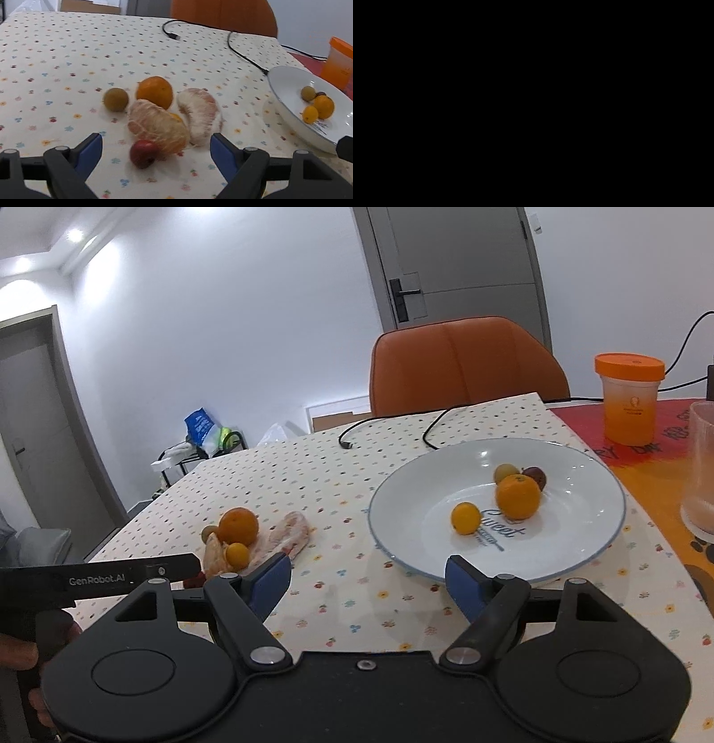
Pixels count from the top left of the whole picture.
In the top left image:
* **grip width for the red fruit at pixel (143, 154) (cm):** 2.7
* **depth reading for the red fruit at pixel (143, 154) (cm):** 18.5
